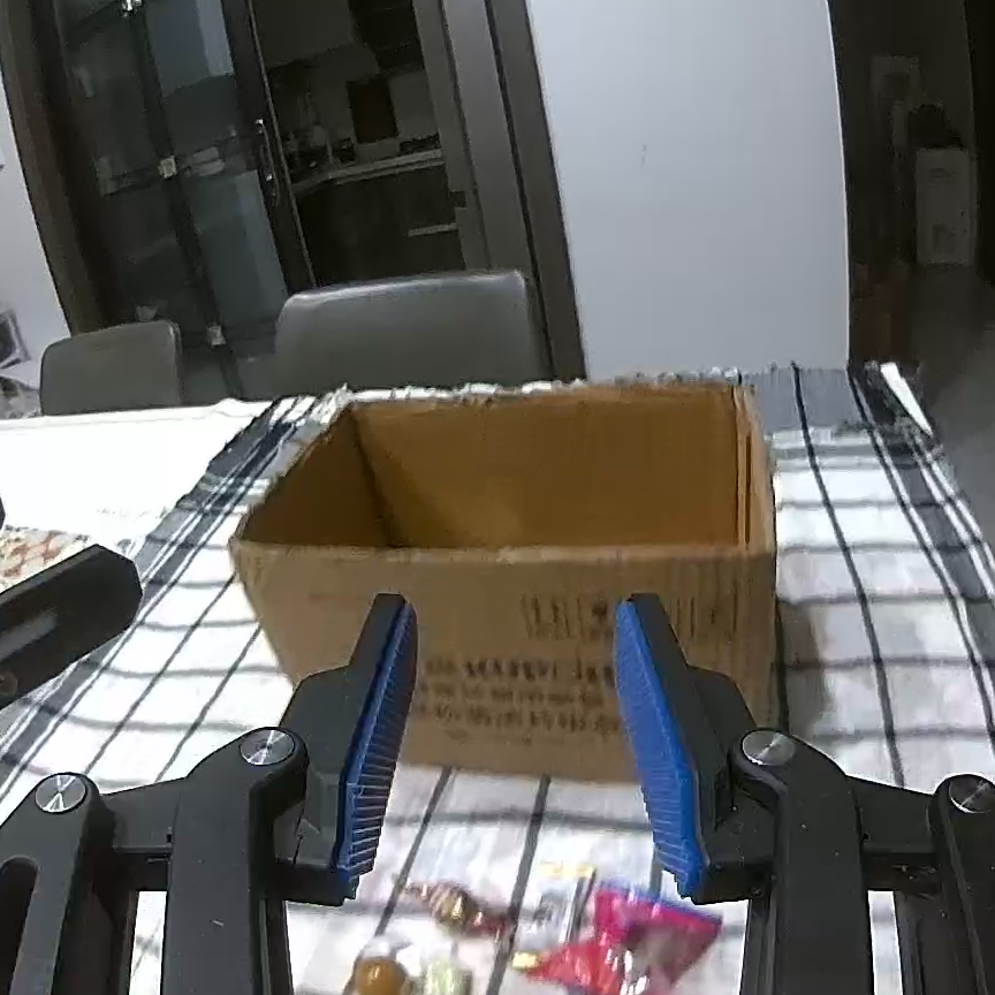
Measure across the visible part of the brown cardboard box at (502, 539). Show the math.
Real size: about 20.2 cm
Edge pixels: (498, 394), (509, 772)
Apparent size = sqrt((509 - 498)^2 + (772 - 394)^2) = 378 px
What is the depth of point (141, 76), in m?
1.586
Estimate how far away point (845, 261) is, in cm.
134.6
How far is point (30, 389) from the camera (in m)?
1.853
